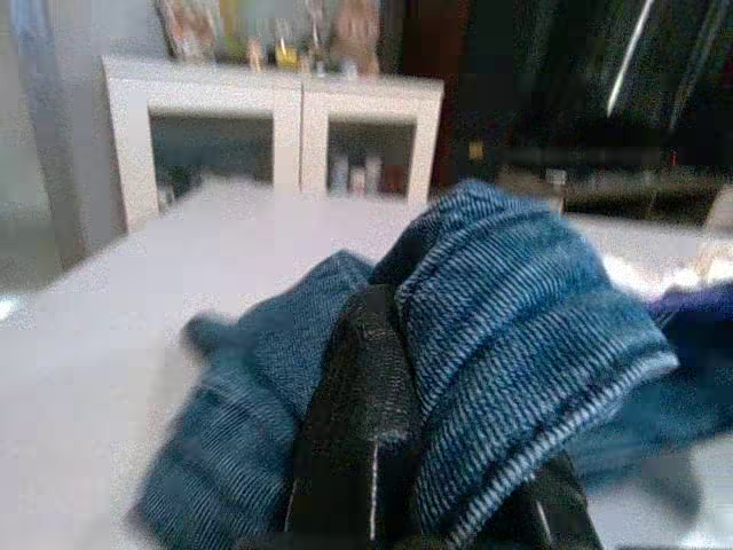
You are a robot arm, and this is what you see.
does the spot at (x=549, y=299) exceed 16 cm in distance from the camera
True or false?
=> false
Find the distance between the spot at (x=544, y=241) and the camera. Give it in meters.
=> Roughly 0.075 m from the viewpoint.
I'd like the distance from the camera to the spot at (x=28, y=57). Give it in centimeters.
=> The camera is 105.4 cm from the spot at (x=28, y=57).
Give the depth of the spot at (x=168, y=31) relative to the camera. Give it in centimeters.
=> It's about 108.3 cm away.
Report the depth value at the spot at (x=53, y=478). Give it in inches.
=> Its depth is about 9.6 in.
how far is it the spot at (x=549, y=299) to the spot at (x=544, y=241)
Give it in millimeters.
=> Roughly 12 mm in a straight line.
